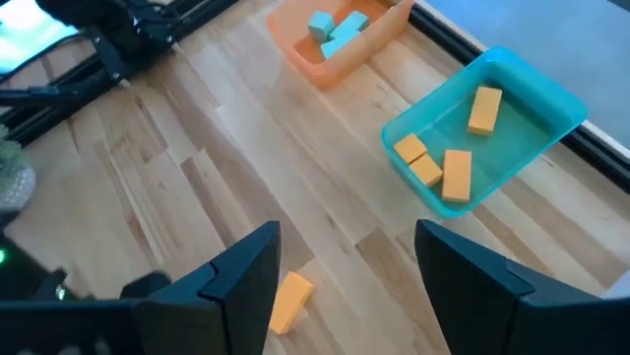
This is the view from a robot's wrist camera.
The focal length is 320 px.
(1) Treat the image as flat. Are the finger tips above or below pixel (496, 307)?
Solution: above
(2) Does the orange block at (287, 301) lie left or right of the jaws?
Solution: left
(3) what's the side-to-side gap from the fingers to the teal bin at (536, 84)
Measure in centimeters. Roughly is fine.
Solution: 24 to the right
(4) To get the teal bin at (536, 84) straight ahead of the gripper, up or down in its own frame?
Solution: up
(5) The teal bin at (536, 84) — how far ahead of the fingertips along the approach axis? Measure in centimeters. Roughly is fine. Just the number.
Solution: 28
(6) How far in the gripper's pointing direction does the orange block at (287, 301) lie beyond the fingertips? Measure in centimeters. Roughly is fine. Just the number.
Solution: 18
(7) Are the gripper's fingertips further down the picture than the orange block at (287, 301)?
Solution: no
